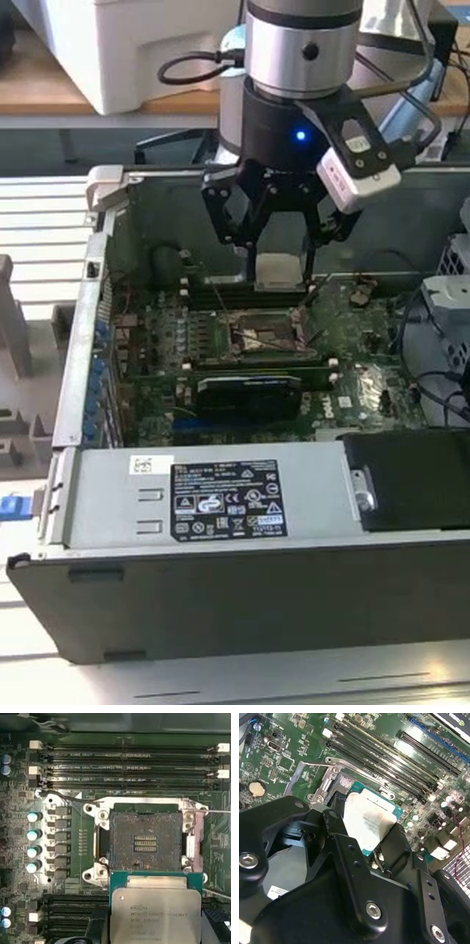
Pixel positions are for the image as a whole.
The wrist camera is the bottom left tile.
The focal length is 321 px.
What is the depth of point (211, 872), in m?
0.267
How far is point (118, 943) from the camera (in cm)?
15.3
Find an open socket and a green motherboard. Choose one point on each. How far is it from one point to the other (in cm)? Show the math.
Open socket: at (145, 840), depth ≈ 26.4 cm
Green motherboard: at (1, 866), depth ≈ 26.7 cm
Difference in the image plane ≈ 12.3 cm
Depth difference = 26.7 - 26.4 = 0.3 cm
Straight-line distance = √(difference in the image plane² + depth difference²) = √(12.3² + 0.3²) = 12.3 cm
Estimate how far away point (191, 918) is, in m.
0.152
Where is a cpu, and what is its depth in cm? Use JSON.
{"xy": [155, 930], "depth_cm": 15.2}
